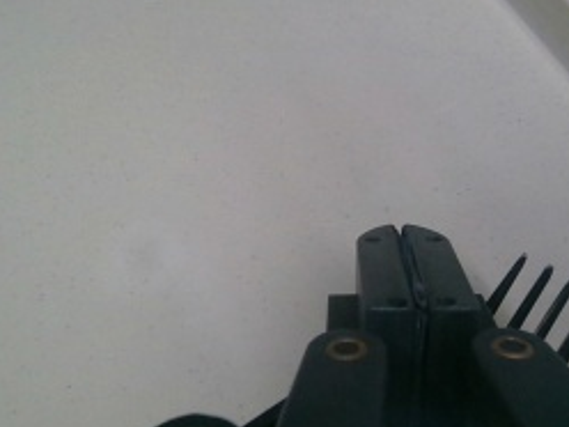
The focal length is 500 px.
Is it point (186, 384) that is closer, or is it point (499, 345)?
point (499, 345)

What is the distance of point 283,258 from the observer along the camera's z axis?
13.0 centimetres

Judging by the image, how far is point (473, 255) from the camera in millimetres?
122

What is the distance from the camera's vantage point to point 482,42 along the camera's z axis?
0.145 m

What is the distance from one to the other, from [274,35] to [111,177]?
0.211 feet

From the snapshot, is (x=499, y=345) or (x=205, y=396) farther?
(x=205, y=396)

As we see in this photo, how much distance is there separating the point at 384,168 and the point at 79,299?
0.086 m

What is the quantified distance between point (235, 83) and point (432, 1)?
0.067m

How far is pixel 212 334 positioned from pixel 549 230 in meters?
0.090

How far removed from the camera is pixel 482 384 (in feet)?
0.205

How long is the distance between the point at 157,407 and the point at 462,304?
0.081 metres

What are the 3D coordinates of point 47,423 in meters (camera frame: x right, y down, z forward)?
(-0.055, 0.050, 0.123)

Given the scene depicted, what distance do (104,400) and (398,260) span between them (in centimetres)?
8.1

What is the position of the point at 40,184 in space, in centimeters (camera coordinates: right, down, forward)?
(-6.7, -0.8, 14.9)

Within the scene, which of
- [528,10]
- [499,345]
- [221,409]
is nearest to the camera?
[499,345]

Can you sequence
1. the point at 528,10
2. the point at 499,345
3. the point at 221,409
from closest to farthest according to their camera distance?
the point at 499,345 → the point at 221,409 → the point at 528,10

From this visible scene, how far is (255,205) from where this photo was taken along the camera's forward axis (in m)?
0.137

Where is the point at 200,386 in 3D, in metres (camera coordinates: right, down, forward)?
(-0.020, 0.041, 0.121)

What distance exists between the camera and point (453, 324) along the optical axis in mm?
73

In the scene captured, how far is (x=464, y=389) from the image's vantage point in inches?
2.84

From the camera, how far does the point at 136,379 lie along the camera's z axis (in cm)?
12.4

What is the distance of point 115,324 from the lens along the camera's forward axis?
0.426 feet

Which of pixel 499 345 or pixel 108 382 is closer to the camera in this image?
pixel 499 345
